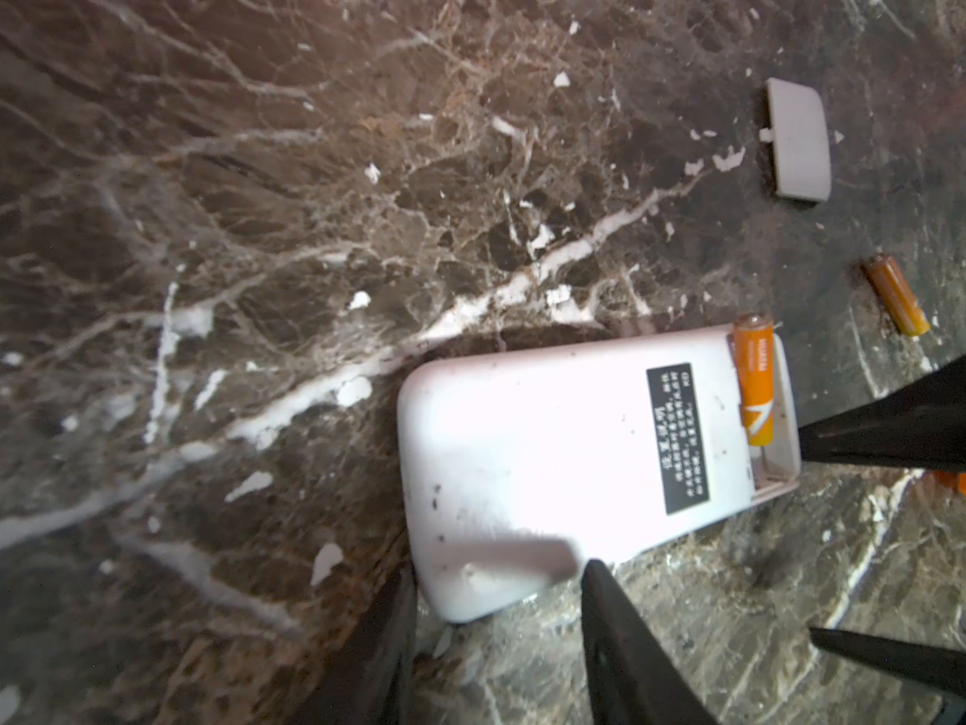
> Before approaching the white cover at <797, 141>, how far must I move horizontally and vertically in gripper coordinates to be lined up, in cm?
Right by 13.3 cm and up by 8.5 cm
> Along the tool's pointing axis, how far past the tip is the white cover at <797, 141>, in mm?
About 130 mm
